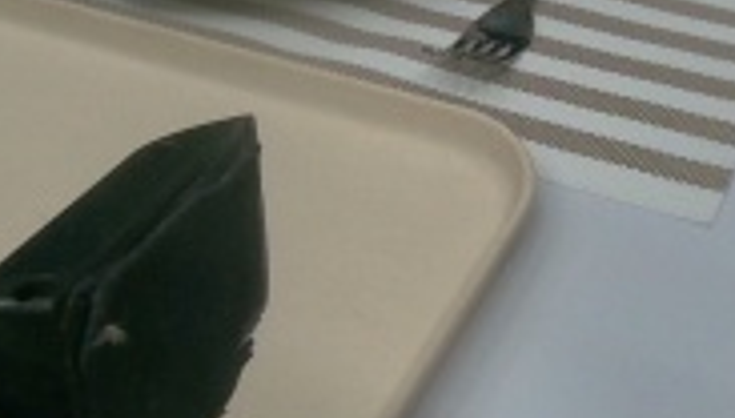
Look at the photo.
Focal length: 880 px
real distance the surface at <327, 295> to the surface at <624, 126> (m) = 0.107
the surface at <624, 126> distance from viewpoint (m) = 0.266
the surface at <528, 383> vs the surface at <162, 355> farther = surface at <528, 383>
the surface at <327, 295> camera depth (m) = 0.231
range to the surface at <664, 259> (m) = 0.225
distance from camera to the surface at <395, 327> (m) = 0.221
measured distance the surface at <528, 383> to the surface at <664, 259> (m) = 0.053
